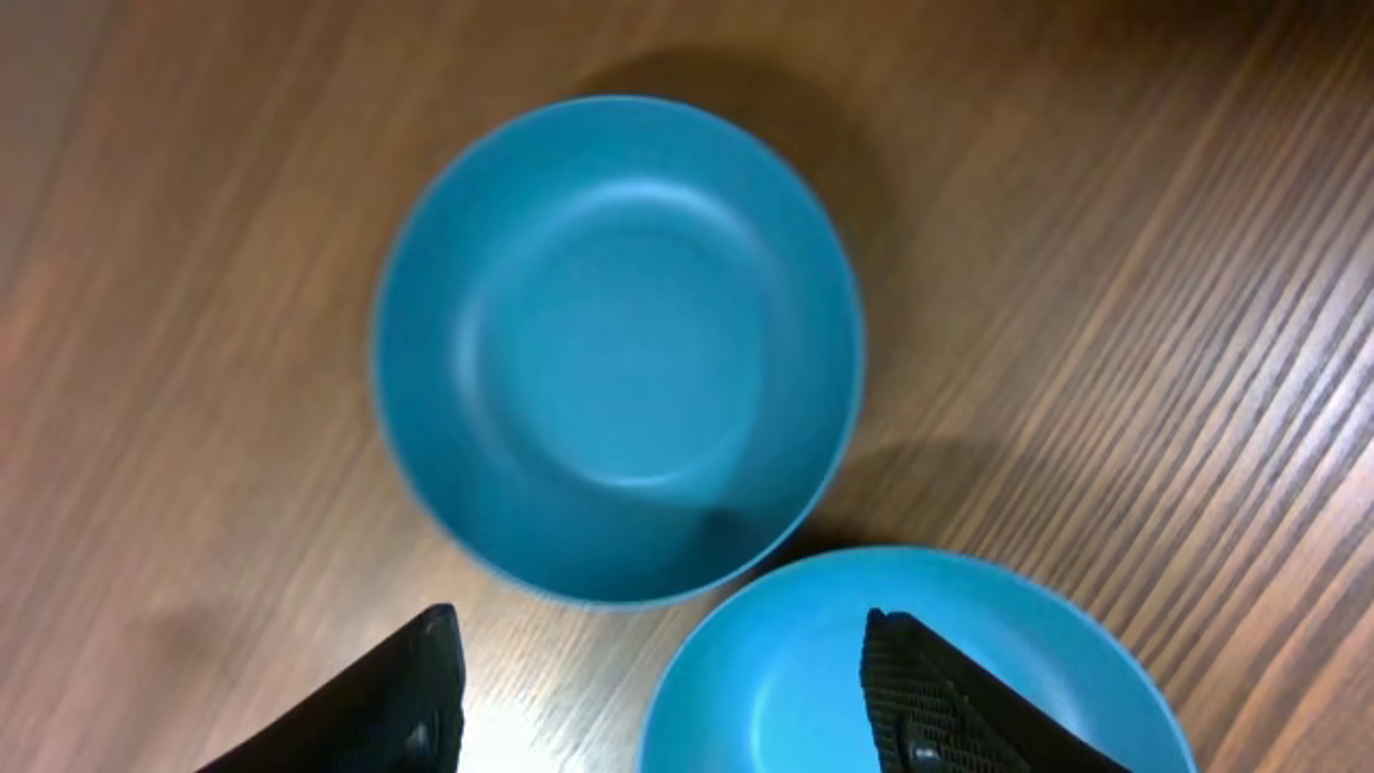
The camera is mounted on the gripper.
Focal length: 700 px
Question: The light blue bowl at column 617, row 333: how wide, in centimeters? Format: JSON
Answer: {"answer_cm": 19.8}

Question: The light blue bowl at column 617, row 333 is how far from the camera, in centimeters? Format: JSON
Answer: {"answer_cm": 31.7}

